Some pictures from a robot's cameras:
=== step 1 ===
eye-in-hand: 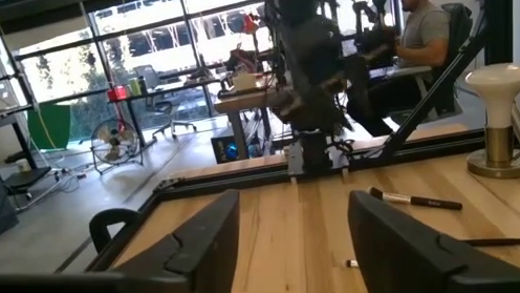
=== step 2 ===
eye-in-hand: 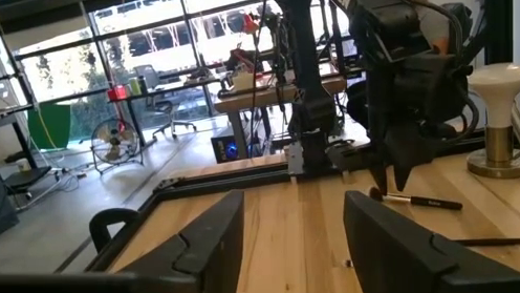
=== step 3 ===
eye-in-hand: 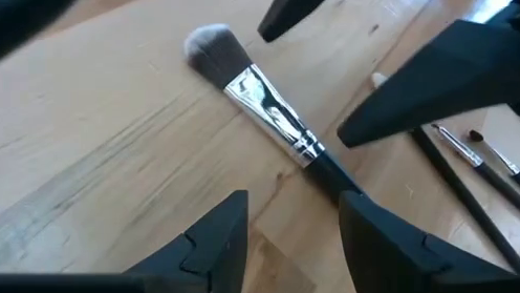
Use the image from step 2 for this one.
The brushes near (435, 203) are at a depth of 0.52 metres.
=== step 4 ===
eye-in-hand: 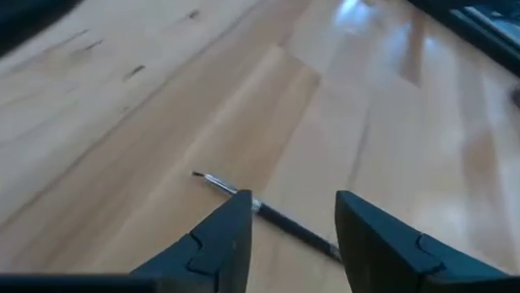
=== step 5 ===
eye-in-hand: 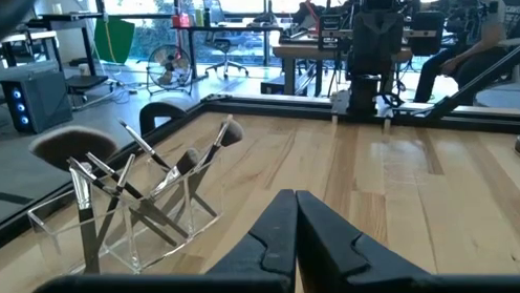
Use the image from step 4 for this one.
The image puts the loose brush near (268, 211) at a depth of 0.17 metres.
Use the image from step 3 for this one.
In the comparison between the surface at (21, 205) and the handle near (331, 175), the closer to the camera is the surface at (21, 205).
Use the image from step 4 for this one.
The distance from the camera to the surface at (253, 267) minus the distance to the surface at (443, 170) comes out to -0.11 metres.
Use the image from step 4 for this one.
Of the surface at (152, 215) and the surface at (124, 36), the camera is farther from the surface at (124, 36).
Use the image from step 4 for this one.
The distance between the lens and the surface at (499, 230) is 0.24 metres.
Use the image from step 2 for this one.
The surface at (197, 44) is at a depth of 4.09 metres.
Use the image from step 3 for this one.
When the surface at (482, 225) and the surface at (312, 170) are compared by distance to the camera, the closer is the surface at (312, 170).
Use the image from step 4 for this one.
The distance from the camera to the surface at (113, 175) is 0.15 metres.
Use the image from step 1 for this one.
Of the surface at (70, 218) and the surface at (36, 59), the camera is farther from the surface at (36, 59).
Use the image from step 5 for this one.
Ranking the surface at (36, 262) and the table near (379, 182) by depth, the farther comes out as the table near (379, 182).
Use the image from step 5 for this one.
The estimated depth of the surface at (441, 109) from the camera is 0.67 metres.
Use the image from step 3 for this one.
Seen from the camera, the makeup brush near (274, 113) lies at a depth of 0.14 metres.
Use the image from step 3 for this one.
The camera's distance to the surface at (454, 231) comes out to 0.16 metres.
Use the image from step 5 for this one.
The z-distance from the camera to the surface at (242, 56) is 4.19 metres.
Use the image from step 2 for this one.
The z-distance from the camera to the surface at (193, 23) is 4.05 metres.
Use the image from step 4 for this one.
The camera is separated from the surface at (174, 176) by 0.16 metres.
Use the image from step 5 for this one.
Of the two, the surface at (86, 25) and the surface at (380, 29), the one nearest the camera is the surface at (380, 29).
